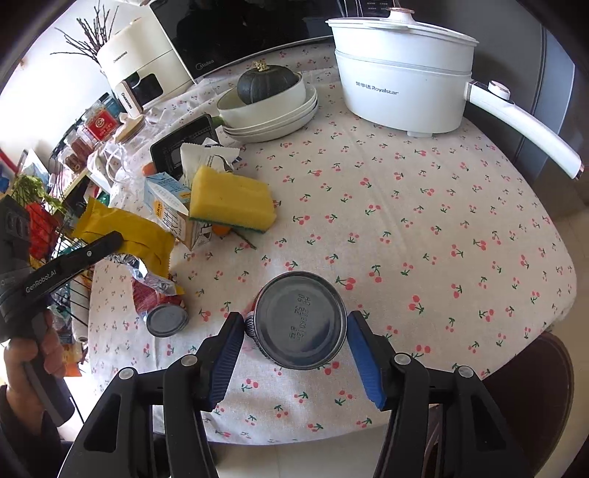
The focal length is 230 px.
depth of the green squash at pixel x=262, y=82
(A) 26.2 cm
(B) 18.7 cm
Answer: A
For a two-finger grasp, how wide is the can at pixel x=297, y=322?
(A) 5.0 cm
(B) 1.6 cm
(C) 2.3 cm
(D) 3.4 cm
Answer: A
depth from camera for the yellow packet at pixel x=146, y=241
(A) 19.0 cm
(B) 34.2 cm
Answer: A
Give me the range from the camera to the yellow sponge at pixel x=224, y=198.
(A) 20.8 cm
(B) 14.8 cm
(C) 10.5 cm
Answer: A
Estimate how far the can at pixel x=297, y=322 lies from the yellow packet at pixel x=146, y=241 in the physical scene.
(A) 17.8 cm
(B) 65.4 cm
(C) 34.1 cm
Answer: A
